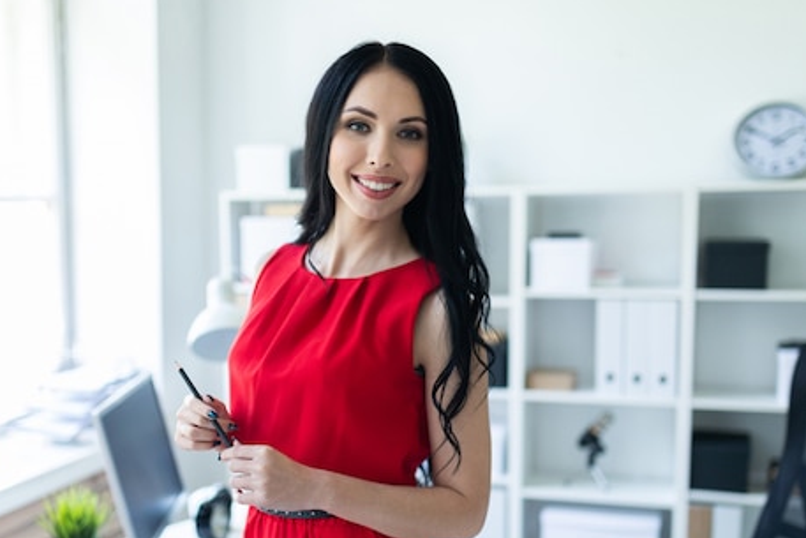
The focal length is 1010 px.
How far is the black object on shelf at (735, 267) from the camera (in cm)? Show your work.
Endpoints: (700, 264), (768, 264)
True span ≈ 21.6 cm
Apparent span = 768 - 700 = 68 px
Distance from the camera = focal length · true span / apparent span = 1010 · 21.6 / 68 = 320.8 cm
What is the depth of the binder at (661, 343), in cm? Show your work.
Endpoints: (663, 300), (663, 395)
True span ≈ 30.6 cm
Apparent span = 395 - 300 = 95 px
Distance from the camera = focal length · true span / apparent span = 1010 · 30.6 / 95 = 325.3 cm
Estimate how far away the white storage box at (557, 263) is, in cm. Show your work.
Endpoints: (529, 263), (594, 263)
True span ≈ 21.4 cm
Apparent span = 594 - 529 = 65 px
Distance from the camera = focal length · true span / apparent span = 1010 · 21.4 / 65 = 332.5 cm
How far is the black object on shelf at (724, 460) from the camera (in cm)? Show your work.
Endpoints: (720, 430), (720, 491)
True span ≈ 20.0 cm
Apparent span = 491 - 430 = 61 px
Distance from the camera = focal length · true span / apparent span = 1010 · 20.0 / 61 = 331.1 cm
